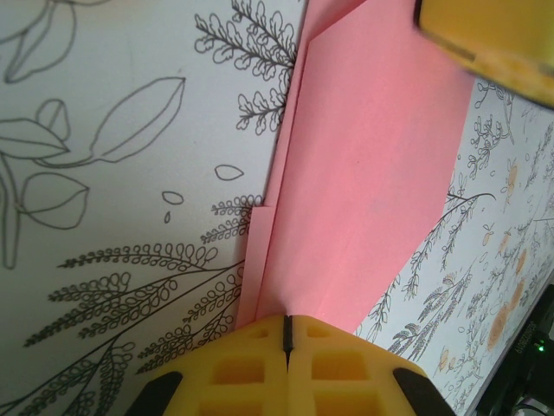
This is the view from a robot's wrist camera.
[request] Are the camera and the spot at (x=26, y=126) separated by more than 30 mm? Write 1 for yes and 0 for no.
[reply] 1
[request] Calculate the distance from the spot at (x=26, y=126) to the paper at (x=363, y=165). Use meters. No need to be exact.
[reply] about 0.08 m
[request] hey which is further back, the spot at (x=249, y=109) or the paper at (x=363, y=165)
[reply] the paper at (x=363, y=165)
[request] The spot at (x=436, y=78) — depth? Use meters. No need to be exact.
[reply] about 0.12 m
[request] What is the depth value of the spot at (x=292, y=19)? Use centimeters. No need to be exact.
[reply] about 7 cm
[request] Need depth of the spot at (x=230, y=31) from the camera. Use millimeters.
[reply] about 65 mm
